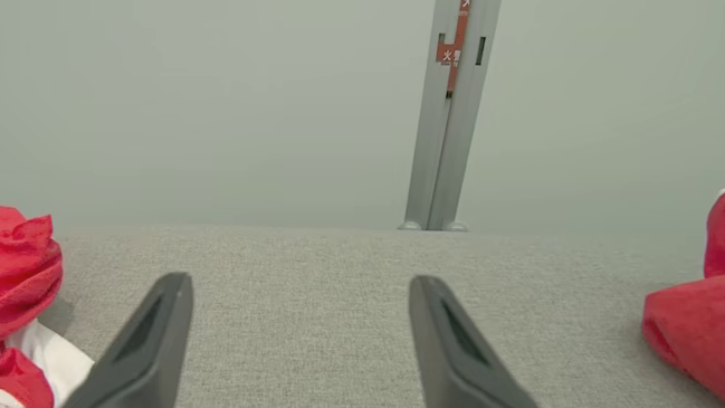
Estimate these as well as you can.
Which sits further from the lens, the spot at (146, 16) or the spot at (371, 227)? spot at (371, 227)
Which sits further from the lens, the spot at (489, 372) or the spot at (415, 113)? spot at (415, 113)
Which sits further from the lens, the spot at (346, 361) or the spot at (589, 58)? spot at (589, 58)
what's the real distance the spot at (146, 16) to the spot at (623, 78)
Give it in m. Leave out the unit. 0.621
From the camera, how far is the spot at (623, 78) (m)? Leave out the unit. 0.787
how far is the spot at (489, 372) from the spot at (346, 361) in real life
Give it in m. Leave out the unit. 0.238
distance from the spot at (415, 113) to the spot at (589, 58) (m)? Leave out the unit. 0.229
